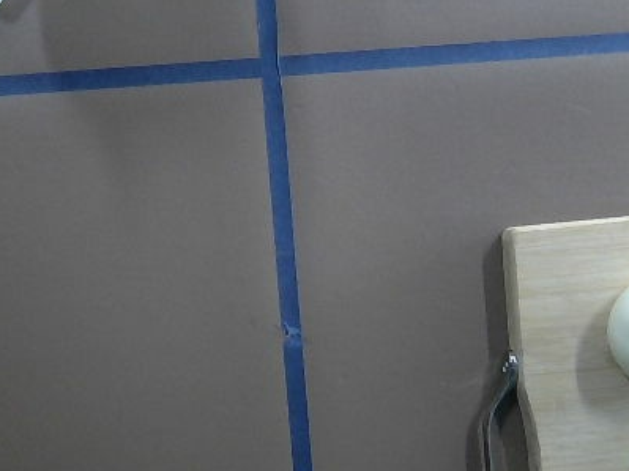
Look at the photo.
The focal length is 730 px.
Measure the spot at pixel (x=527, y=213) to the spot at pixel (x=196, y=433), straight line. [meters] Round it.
0.20
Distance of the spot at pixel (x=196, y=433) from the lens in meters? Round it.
0.36
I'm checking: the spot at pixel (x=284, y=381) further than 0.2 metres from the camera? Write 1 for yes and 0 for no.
1
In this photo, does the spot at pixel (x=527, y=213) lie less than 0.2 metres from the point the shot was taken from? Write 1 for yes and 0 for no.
0
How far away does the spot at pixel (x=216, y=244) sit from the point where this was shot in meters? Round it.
0.36
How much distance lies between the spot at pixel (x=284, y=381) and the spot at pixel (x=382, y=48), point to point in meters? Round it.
0.17
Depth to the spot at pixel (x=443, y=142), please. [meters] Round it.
0.37
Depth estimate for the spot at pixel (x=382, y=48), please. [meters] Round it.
0.37
